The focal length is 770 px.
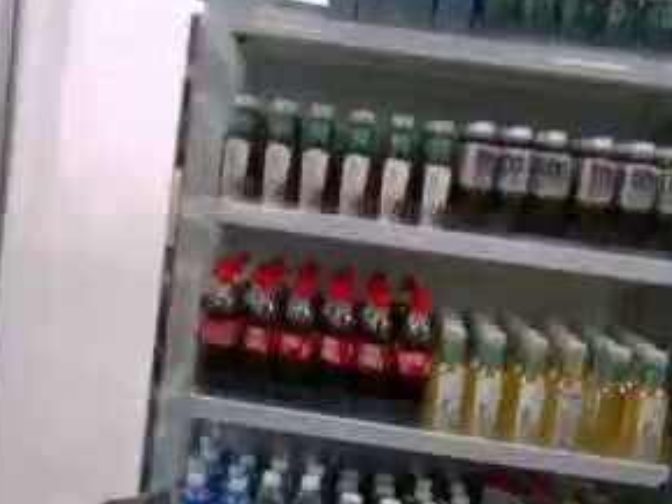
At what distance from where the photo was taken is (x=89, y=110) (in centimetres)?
200.3

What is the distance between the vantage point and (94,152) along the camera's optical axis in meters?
2.002

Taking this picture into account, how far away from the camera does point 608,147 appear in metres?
1.436

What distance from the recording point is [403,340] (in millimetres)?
1403

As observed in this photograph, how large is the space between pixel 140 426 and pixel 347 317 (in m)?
0.887

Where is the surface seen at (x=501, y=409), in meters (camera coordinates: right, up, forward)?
(0.299, -0.290, 1.404)

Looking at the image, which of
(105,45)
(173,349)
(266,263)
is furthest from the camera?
(105,45)

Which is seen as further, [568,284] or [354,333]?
[568,284]

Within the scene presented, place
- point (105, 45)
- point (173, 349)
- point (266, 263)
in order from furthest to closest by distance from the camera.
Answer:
1. point (105, 45)
2. point (266, 263)
3. point (173, 349)

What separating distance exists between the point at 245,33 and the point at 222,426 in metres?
0.809

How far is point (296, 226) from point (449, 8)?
1.609ft

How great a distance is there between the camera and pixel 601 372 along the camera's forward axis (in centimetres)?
141.4

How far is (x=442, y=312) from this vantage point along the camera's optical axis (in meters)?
1.529

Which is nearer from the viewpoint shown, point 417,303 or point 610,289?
point 417,303

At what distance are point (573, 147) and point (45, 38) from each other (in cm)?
136.8

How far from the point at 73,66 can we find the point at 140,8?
231 millimetres

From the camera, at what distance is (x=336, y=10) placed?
1.461 metres

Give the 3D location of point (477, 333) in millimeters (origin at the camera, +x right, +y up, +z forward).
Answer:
(260, -152, 1430)

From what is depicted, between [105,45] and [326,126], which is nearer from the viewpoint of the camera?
[326,126]

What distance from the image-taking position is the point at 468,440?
1360 mm

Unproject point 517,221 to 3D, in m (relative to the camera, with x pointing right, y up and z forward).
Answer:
(0.329, 0.052, 1.439)

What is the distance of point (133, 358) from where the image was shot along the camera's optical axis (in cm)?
200.4

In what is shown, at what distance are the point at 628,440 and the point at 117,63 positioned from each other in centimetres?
150.3
